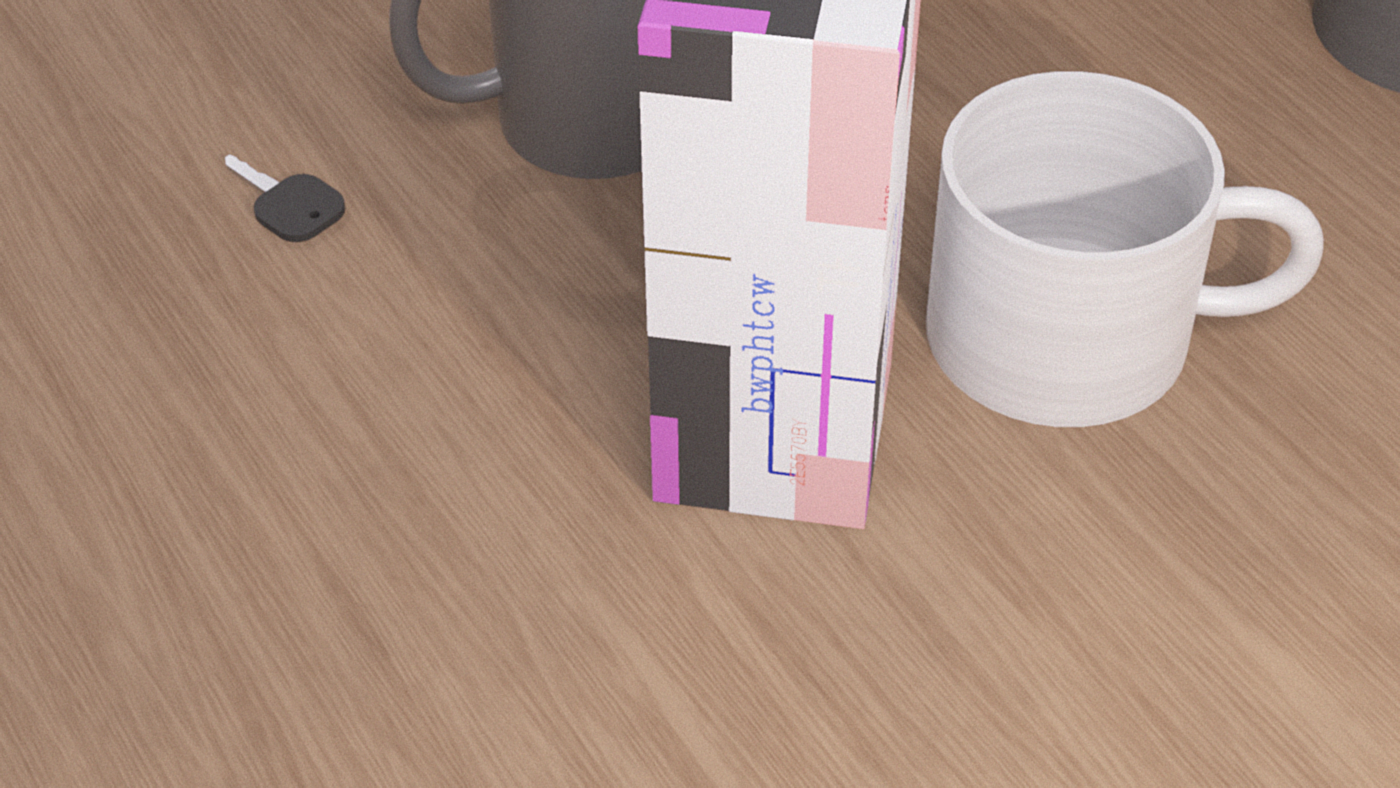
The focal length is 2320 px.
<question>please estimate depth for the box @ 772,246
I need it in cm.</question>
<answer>64.6</answer>
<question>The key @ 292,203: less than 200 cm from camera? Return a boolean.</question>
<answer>True</answer>
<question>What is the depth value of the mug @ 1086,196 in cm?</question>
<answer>79.6</answer>
